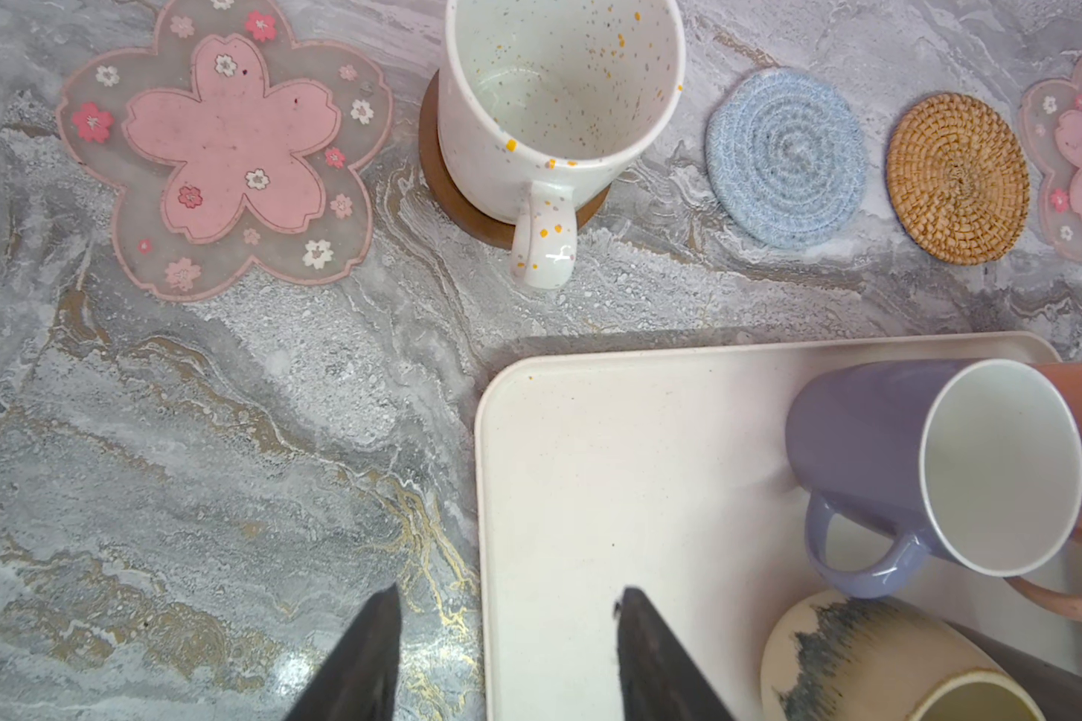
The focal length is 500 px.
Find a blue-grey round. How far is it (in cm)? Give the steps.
Pixel: (787, 158)
Endpoints: (732, 91), (844, 226)
Size in pixels = √((844 − 732)² + (226 − 91)²) = 175 px
Real size ≈ 10.4 cm
Depth = focal length × real size / size in pixels = 500 × 10.4 / 175 = 29.7 cm
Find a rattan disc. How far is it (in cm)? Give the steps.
Pixel: (958, 178)
Endpoints: (934, 95), (982, 264)
Size in pixels = √((982 − 934)² + (264 − 95)²) = 176 px
Real size ≈ 10.7 cm
Depth = focal length × real size / size in pixels = 500 × 10.7 / 176 = 30.4 cm
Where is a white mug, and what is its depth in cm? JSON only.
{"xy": [562, 68], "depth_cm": 25.9}
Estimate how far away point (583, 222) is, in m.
0.275
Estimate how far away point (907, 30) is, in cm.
33.5
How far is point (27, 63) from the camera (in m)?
0.240
